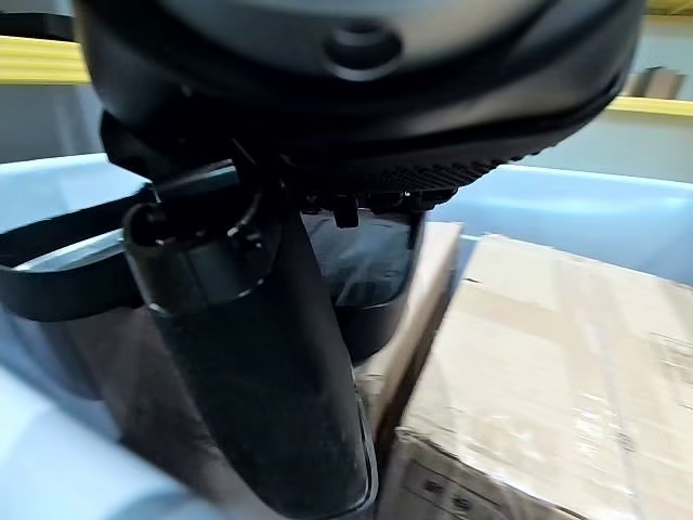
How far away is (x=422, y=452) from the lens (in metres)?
0.122

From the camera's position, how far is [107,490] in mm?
93

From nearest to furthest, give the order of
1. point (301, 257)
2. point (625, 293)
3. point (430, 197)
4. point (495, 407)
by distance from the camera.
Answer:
1. point (301, 257)
2. point (430, 197)
3. point (495, 407)
4. point (625, 293)

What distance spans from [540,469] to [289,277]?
0.117 m

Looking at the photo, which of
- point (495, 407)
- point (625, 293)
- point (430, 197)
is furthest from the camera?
point (625, 293)

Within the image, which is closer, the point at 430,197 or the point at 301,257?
the point at 301,257

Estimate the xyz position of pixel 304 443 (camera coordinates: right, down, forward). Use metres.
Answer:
(-0.009, 0.039, 0.073)

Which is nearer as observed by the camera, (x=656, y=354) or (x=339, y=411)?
(x=339, y=411)

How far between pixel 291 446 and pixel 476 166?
7.1cm

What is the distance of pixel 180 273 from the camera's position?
53mm

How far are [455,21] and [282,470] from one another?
91mm

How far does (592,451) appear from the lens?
0.119 meters

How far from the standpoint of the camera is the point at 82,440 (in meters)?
0.108

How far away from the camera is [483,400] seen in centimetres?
13.8

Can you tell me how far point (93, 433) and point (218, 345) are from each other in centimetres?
9.6

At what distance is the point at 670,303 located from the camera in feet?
0.673

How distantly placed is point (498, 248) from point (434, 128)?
0.810 ft

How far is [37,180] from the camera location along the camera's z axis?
0.260 metres

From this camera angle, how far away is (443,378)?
0.147m

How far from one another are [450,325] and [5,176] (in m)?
0.341

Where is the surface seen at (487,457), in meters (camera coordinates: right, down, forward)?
(0.051, 0.067, 0.116)

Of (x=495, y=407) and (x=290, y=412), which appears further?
(x=495, y=407)

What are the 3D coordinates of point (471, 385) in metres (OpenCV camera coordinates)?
(0.057, 0.051, 0.145)
